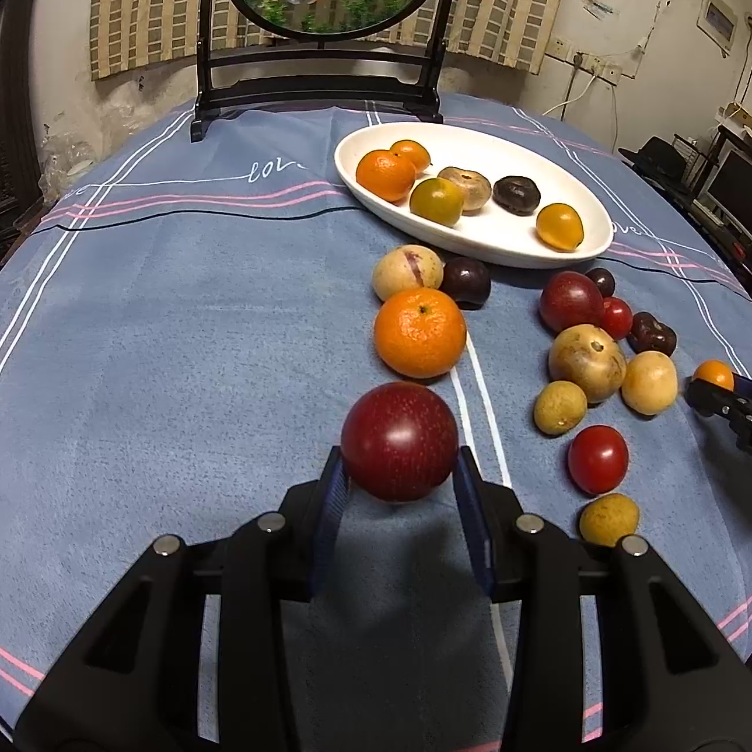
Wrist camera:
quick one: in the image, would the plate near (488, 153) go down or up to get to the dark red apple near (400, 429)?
Down.
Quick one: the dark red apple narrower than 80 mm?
Yes.
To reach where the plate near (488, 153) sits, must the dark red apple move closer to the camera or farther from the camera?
Farther.
